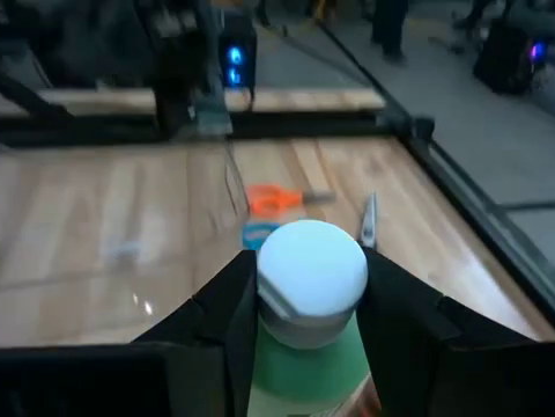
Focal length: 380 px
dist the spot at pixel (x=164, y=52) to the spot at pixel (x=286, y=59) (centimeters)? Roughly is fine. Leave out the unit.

319

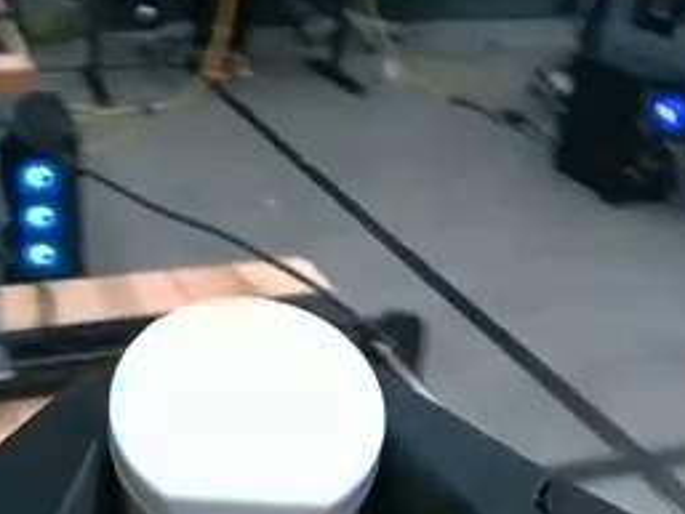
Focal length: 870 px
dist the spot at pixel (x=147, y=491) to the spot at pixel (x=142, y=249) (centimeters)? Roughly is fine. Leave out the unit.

280

